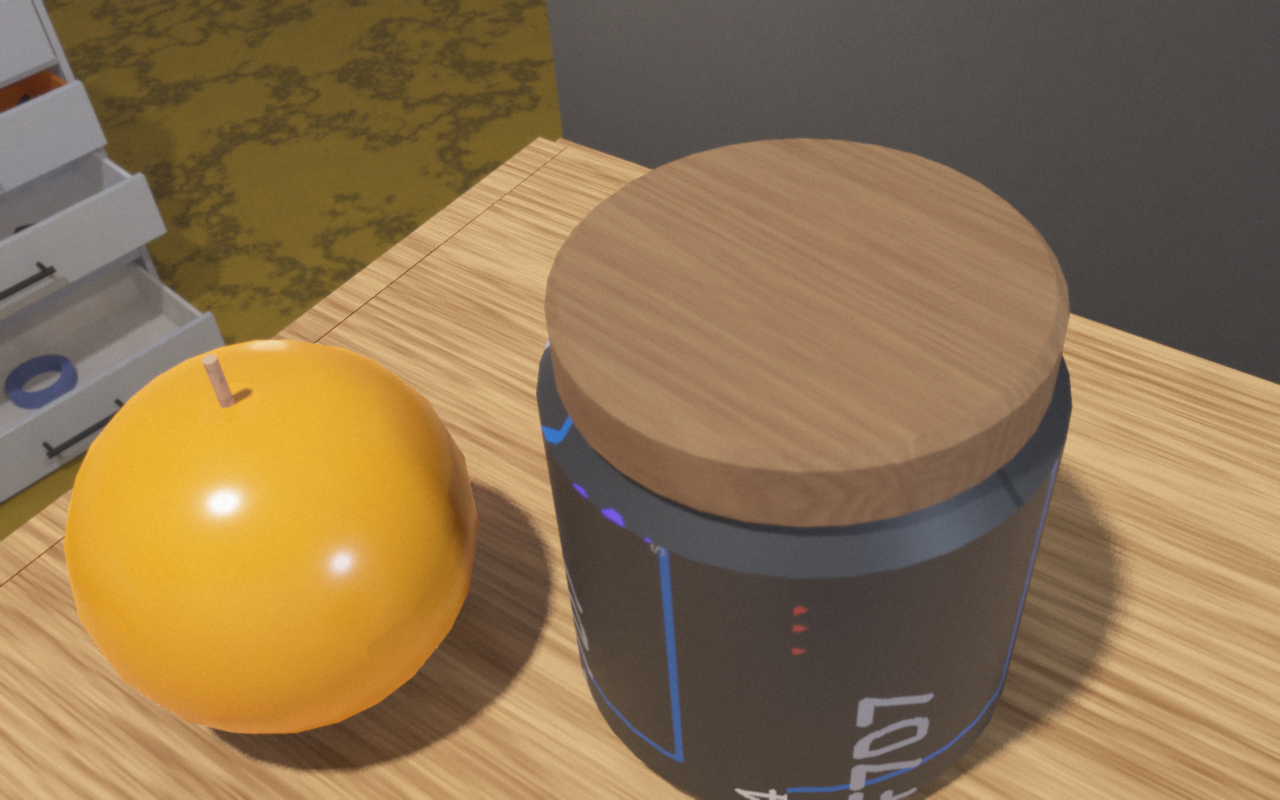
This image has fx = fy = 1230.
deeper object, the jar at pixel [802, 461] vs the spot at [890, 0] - The spot at [890, 0].
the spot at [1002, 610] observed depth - 19.7 cm.
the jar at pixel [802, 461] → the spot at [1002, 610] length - 5.7 cm.
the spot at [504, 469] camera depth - 29.3 cm.
